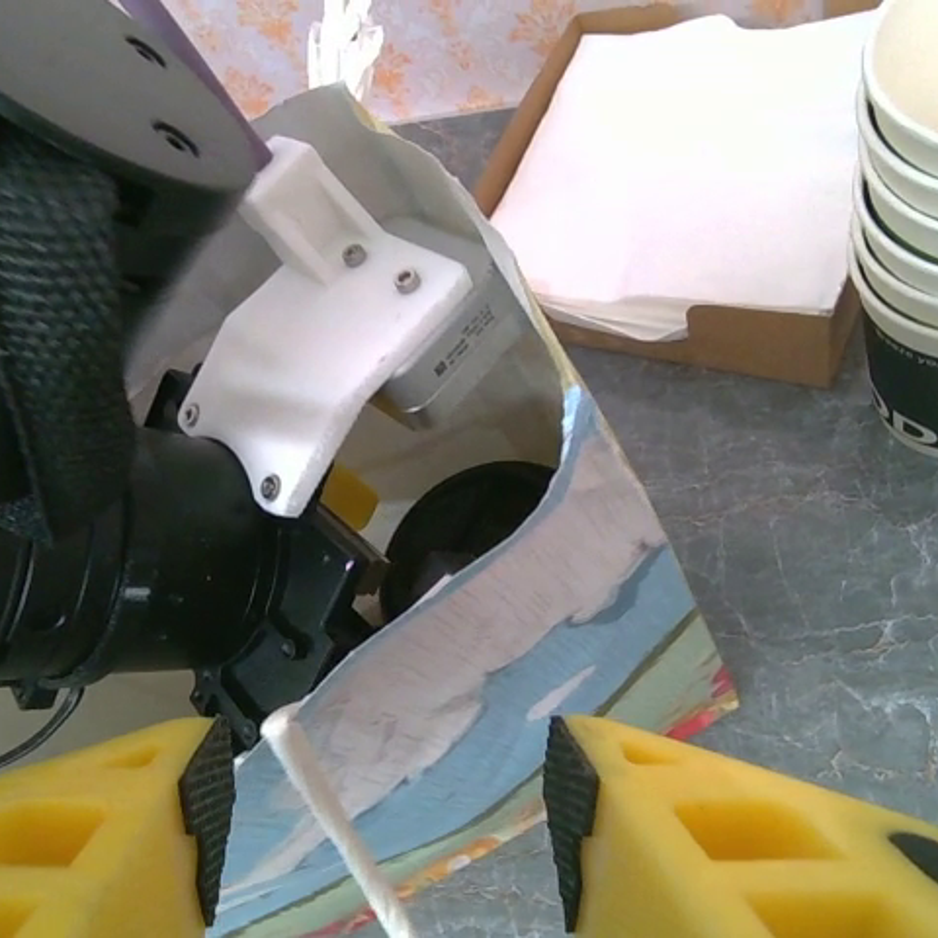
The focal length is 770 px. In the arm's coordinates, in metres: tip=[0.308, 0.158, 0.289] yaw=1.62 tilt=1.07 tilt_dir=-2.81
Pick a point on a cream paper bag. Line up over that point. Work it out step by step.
Cream paper bag: at (430, 708)
Where the gripper would land: (701, 870)
Offset right in the image: about -0.018 m
Offset up in the image: about 0.020 m
Image right, in the arm's axes = (cos(yaw), sin(yaw)) = (cos(1.62), sin(1.62)) = (-0.049, 0.999)
Image up, in the arm's axes = (-sin(yaw), cos(yaw)) = (-0.999, -0.049)
Move = offset right * image right + offset up * image up = -0.018 * (-0.049, 0.999) + 0.020 * (-0.999, -0.049) = (-0.019, -0.019) m
Goal = tip + move = (0.308, 0.158) + (-0.019, -0.019) = (0.289, 0.139) m
Length of the move = sqrt((-0.019)^2 + (-0.019)^2) = 0.027 m
Lined up to begin with (within 0.02 m)? 0.027 >= 0.02, so no
